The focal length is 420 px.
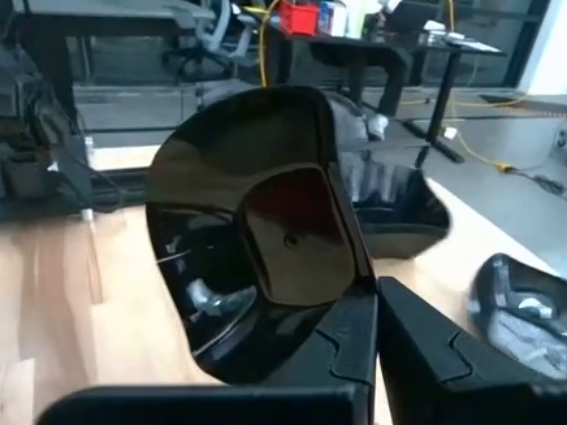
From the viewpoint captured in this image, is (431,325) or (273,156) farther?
(273,156)

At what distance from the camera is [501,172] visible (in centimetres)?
300.8

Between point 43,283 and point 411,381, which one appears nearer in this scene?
point 411,381

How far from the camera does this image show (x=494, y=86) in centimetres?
434.0

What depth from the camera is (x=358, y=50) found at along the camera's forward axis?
2.705m

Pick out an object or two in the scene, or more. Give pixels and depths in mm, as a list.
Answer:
- rounded plate [262, 251]: 135 mm

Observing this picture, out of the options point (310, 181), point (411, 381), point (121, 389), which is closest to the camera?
point (121, 389)

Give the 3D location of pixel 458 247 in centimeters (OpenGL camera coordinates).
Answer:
(13.5, -2.7, -31.0)

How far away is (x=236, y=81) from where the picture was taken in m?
3.643

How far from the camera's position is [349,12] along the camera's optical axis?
2230 millimetres

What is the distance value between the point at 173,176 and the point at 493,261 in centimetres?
20.8

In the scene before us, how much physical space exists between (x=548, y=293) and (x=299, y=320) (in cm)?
18.4

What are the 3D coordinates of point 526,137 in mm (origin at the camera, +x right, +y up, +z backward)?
(2295, 718, -3720)

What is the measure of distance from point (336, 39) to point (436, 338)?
7.632 ft

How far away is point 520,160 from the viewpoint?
3.230m

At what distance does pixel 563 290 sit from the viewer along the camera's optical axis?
23.3cm

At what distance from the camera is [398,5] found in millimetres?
2579

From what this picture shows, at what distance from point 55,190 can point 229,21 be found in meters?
2.827
